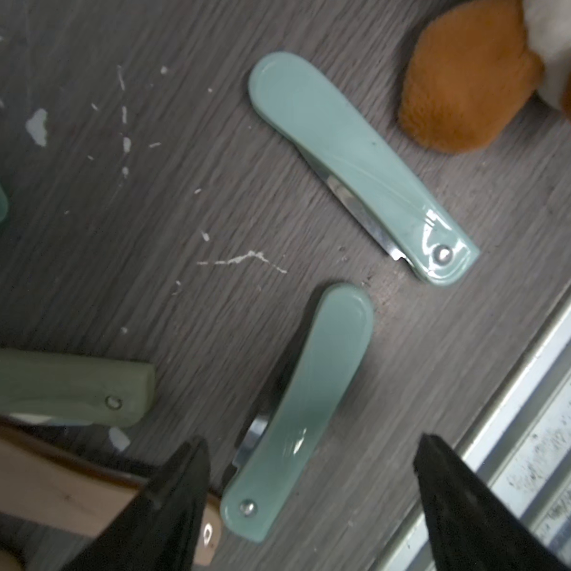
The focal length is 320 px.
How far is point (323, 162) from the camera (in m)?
0.110
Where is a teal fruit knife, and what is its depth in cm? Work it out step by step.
Pixel: (301, 391)
Edges: (231, 530), (362, 291)
Span in the image = sqrt((362 - 231)**2 + (530 - 291)**2) = 273 px
Physical span ~ 10.1 cm
Depth = focal length * physical span / span in the image = 320 * 10.1 / 273 = 11.8 cm
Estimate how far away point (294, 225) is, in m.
0.117
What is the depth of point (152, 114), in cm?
10.8
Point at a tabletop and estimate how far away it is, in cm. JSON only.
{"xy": [78, 277], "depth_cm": 11.1}
